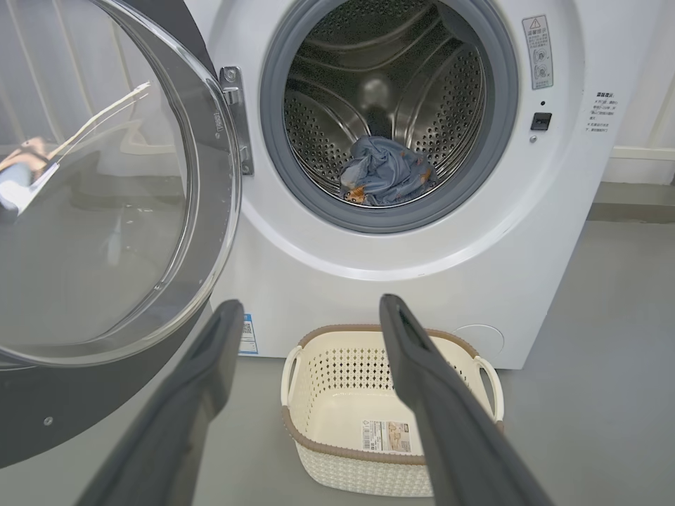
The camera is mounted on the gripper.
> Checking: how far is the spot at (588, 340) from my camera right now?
727 millimeters.
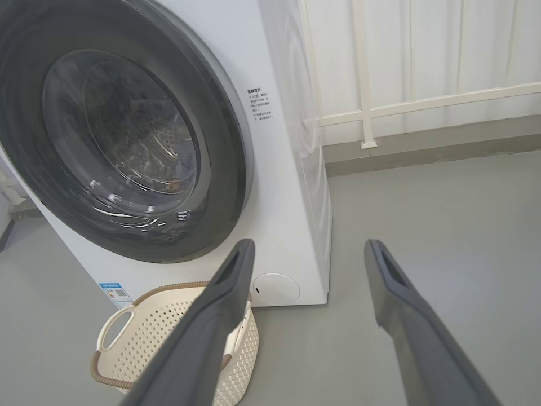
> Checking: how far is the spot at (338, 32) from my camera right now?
1000 millimeters.
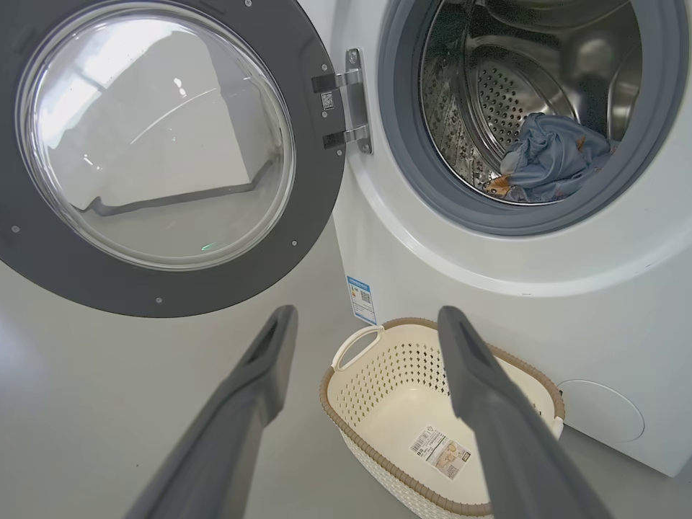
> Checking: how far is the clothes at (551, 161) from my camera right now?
469 millimeters.
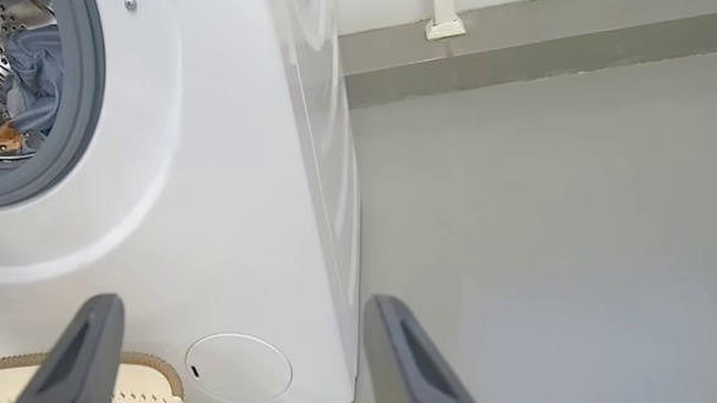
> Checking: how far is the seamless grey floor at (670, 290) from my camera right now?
690 millimeters.
